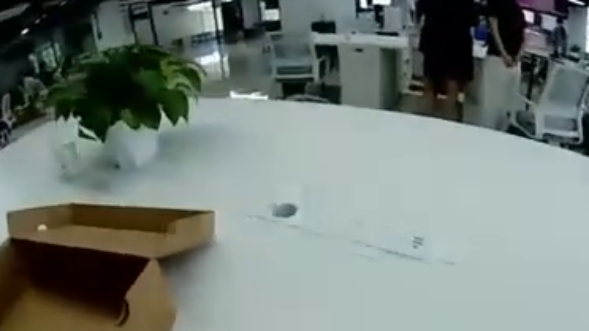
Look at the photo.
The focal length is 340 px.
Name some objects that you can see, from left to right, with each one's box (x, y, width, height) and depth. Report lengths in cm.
green potted plant: [46, 44, 158, 124]; 63.4 cm
white office chair: [266, 32, 54, 49]; 309.8 cm

